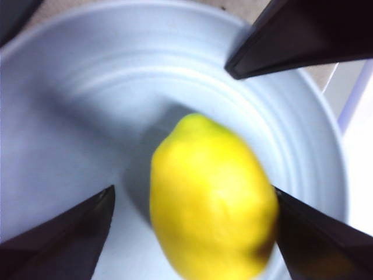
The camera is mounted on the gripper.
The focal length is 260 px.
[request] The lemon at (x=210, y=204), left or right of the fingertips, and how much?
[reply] 0.6 centimeters right.
